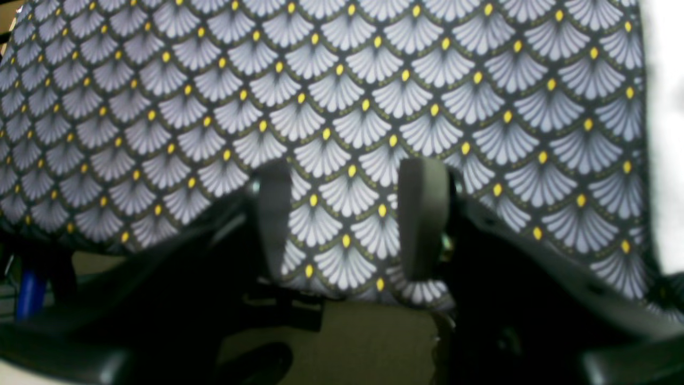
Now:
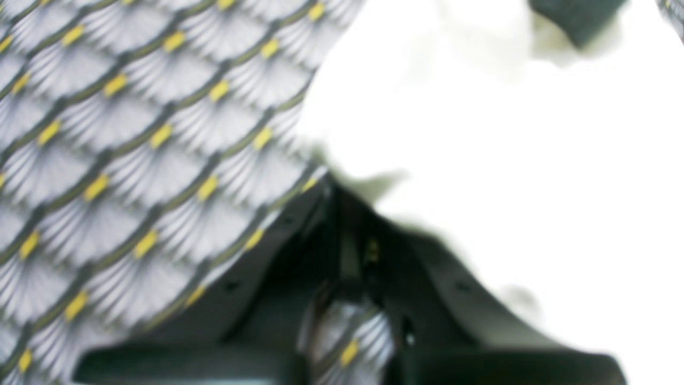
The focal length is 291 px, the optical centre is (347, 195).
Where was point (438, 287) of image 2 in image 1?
on the gripper
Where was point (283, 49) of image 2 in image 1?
out of view
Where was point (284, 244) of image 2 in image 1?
on the gripper
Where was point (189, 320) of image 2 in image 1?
on the gripper
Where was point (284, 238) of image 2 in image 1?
on the gripper
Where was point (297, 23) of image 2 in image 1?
out of view
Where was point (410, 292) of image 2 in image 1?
on the gripper
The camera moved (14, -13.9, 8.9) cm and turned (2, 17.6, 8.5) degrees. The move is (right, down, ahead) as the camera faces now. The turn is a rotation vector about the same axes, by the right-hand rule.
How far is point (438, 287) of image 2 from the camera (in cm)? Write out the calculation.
In image 1: it moves with the camera, so can't triangulate
Estimated depth ~ 6.5 cm
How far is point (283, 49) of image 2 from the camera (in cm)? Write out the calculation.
In image 1: out of view, so can't triangulate
Estimated depth ~ 12.0 cm
